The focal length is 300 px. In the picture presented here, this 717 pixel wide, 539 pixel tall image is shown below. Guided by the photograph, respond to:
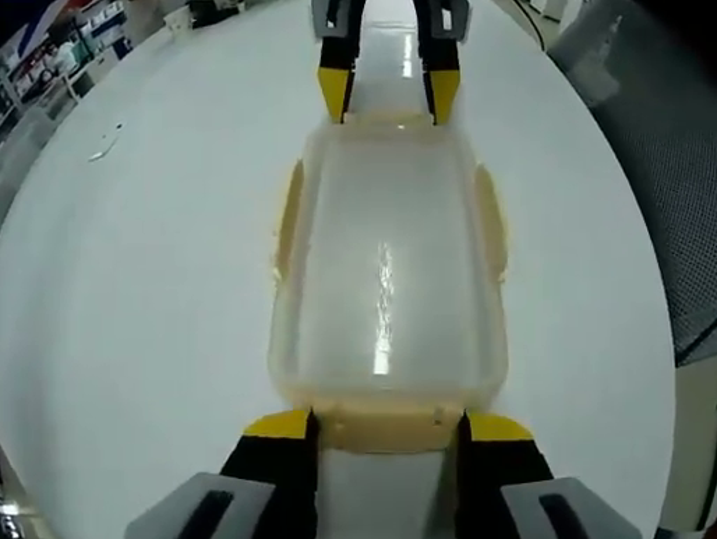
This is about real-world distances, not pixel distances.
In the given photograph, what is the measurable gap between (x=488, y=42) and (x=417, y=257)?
0.355m

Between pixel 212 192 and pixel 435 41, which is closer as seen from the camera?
pixel 435 41

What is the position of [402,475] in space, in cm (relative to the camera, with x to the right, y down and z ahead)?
(1.7, 9.3, 10.8)

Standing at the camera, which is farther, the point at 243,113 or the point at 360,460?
the point at 243,113

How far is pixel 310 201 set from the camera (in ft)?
0.555

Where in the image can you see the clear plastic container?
[387,279]

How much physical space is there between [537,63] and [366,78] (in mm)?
238

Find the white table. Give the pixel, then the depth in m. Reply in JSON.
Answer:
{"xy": [158, 279], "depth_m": 0.162}

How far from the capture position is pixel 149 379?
0.135 meters

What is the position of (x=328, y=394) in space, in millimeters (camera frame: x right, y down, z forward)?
(-14, 54, 121)

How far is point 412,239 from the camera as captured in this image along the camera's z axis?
15.3cm

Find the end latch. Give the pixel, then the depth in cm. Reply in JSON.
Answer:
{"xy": [387, 429], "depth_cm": 10.5}

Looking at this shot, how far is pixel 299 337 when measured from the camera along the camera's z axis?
13.8 centimetres

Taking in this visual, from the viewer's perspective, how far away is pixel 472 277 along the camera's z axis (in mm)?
141

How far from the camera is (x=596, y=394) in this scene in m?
0.110

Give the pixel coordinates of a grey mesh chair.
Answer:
(709, 210)

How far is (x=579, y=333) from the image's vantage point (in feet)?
0.412

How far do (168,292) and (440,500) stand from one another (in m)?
0.189

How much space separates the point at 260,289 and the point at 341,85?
0.135m

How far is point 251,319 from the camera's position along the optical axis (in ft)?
0.478

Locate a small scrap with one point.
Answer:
[99, 154]

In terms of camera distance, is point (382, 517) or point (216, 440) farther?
point (216, 440)
